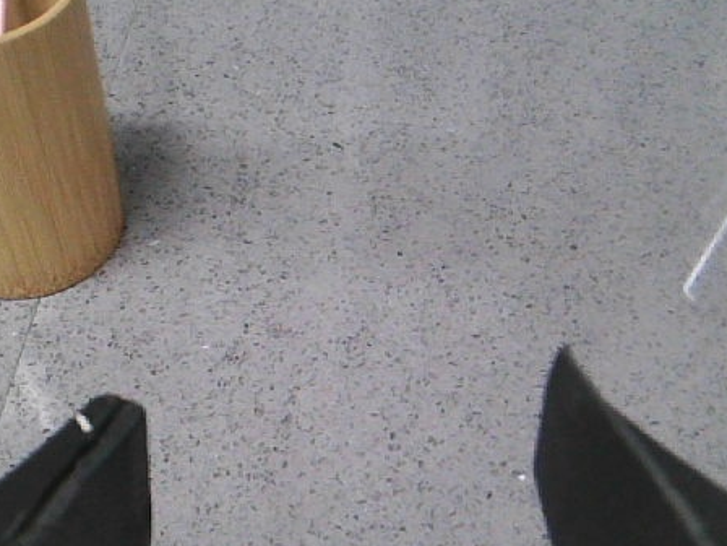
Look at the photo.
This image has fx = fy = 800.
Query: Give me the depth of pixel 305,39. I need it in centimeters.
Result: 46.1 cm
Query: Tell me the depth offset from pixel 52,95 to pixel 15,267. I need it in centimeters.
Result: 5.3 cm
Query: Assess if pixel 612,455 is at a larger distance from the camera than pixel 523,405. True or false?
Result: false
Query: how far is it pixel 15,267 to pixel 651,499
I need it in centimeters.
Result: 28.9 cm
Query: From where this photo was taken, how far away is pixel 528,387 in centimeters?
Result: 33.6 cm
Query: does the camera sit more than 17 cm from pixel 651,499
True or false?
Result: false
